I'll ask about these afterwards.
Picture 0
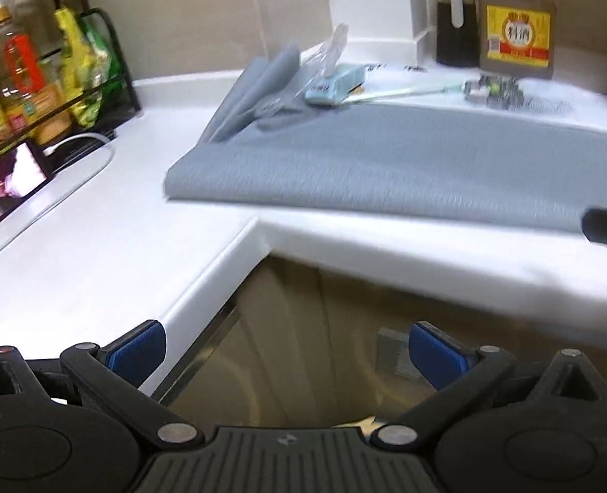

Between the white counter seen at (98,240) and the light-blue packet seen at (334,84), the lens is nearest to the white counter.
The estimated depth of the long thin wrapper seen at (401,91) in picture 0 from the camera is 0.495 meters.
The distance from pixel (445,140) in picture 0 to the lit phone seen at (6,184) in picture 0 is 0.586 meters.
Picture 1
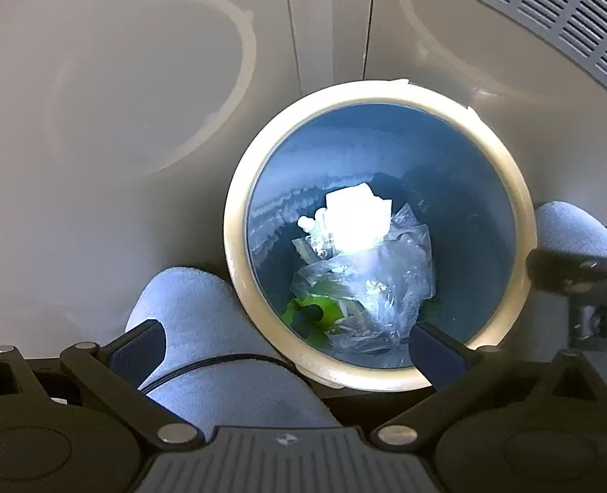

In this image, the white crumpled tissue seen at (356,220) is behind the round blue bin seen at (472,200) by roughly 0.118 meters.
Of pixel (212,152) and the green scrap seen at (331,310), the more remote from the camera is the green scrap seen at (331,310).
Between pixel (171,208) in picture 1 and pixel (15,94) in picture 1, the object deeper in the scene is pixel (171,208) in picture 1.
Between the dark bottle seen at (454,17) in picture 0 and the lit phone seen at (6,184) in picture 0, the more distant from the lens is the dark bottle.
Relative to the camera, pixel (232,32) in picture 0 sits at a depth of 0.466 meters.
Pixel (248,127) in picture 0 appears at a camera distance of 0.431 meters.
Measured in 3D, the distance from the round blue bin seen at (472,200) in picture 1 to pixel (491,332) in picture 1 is 0.153 meters.
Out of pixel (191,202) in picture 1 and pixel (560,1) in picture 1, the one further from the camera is pixel (191,202) in picture 1.
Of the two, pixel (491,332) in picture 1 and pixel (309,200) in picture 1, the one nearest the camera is pixel (491,332) in picture 1.
